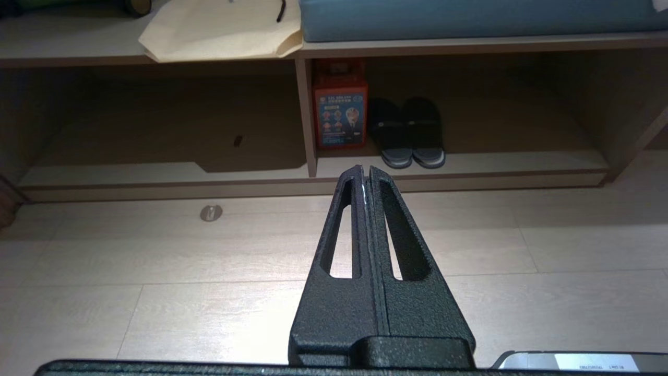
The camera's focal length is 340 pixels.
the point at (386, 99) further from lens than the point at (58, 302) yes
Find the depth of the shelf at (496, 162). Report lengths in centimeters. about 90.2 centimetres
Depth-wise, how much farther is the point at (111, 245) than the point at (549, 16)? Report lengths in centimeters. about 23.2 centimetres
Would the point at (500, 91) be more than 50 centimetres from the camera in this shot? yes
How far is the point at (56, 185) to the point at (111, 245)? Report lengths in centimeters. about 23.9 centimetres
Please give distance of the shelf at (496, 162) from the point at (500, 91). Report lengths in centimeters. about 32.9 centimetres
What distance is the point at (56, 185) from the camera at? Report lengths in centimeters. about 89.3 centimetres
